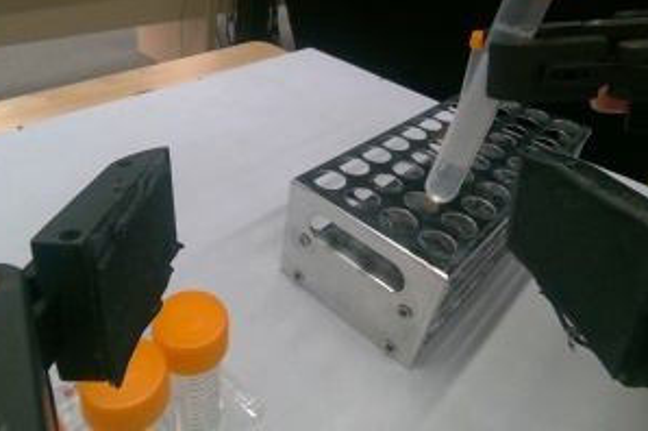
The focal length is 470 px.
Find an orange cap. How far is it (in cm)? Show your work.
Location: (192, 318)
Edge pixels: (190, 290), (190, 375)
Apparent span = 375 − 290 = 85 px
True span ≈ 2.2 cm
Depth = focal length × true span / apparent span = 470 × 2.2 / 85 = 12.2 cm
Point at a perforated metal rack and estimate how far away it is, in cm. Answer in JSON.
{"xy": [390, 253], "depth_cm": 23.8}
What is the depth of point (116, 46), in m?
2.427
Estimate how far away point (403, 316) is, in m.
0.247
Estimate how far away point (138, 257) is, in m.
0.078
